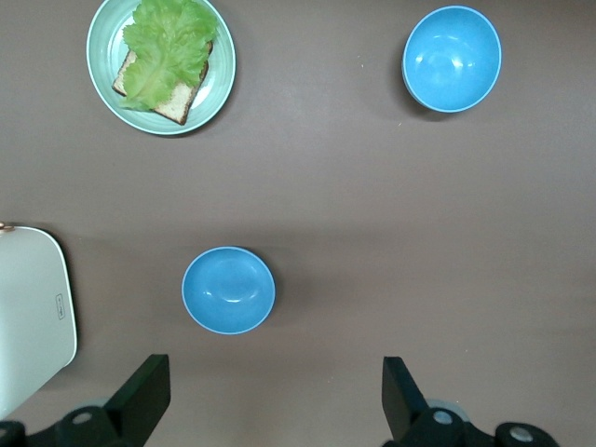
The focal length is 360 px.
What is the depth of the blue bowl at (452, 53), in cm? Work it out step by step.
Actual span ≈ 13.1 cm
Edges: (409, 37), (495, 81)
Span in pixels = √((495 - 409)² + (81 - 37)²) = 97 px
Distance from the camera = focal length × actual span / span in pixels = 360 × 13.1 / 97 = 48.6 cm
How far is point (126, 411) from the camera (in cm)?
11.5
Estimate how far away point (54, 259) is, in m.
0.526
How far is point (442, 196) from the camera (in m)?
0.560
